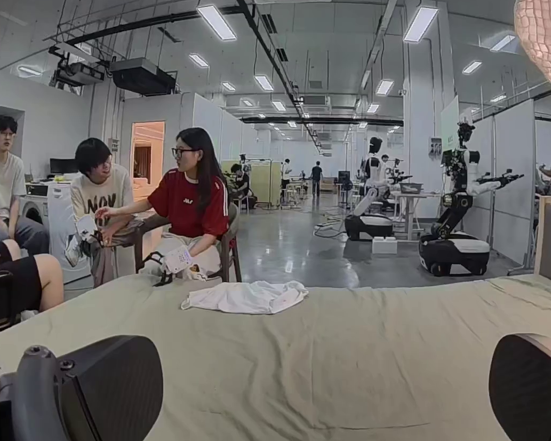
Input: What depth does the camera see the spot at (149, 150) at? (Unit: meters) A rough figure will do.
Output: Roughly 7.5 m.
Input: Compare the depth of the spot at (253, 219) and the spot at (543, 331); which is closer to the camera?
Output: The spot at (543, 331).
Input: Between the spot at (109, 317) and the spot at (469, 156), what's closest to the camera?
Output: The spot at (109, 317).
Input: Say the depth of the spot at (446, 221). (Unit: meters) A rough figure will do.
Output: Roughly 2.7 m.
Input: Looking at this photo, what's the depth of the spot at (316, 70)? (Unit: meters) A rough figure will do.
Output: Roughly 7.6 m.
